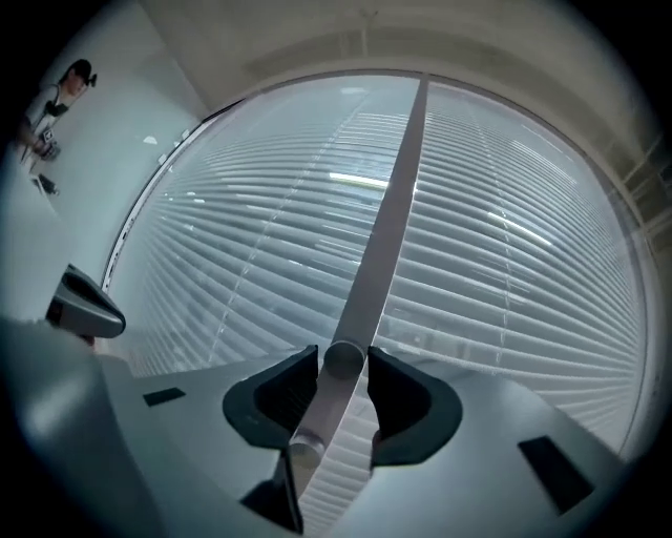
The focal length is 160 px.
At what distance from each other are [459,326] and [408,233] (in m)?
0.10

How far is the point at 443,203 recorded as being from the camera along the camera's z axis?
159 mm

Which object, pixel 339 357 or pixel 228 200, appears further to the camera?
pixel 228 200

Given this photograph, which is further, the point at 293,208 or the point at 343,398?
the point at 293,208

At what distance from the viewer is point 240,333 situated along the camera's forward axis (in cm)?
16.2

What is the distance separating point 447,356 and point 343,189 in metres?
0.22

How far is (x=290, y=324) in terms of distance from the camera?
0.512 ft

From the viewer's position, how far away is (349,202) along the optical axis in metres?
0.19

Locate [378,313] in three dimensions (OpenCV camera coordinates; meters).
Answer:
(0.034, 0.038, 0.126)

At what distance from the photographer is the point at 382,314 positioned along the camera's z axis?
0.425ft

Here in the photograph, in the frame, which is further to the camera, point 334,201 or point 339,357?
point 334,201

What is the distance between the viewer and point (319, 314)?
0.15m

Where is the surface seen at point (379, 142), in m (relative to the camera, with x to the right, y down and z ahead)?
(0.072, -0.213, 0.225)

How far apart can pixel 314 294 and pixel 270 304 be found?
0.05 m

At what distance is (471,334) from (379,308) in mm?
91

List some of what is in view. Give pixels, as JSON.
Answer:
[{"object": "round grey rod", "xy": [327, 405]}]

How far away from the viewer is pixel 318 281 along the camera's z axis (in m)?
0.17

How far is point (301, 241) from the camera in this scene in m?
0.19
